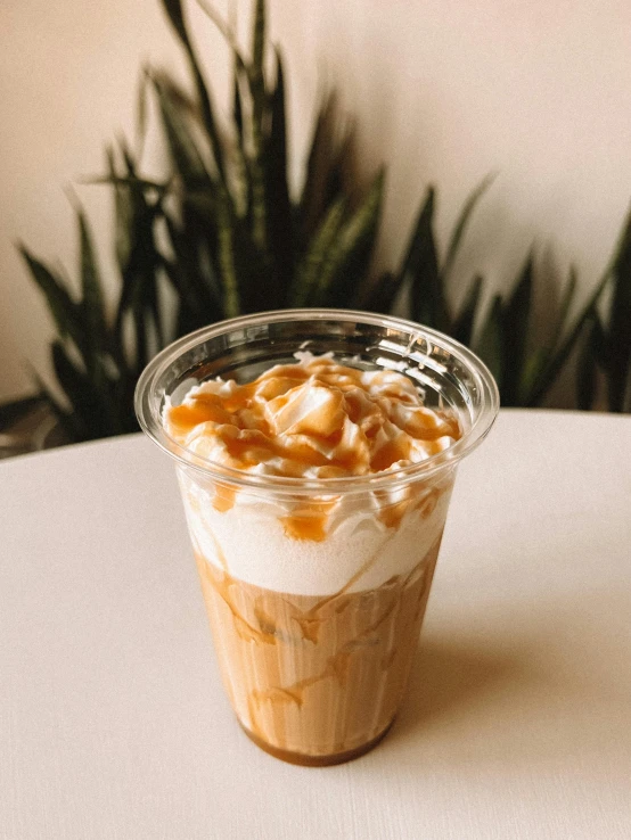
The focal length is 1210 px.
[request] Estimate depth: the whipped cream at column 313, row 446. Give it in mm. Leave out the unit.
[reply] 332
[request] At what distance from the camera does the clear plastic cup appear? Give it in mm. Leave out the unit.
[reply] 318
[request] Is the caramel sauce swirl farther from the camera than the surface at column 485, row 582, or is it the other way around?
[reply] surface at column 485, row 582
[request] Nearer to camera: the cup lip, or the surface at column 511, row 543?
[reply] cup lip
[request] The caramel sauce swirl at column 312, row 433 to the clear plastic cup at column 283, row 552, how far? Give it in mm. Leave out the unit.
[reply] 36
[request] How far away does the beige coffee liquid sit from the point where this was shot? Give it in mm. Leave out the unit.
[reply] 341
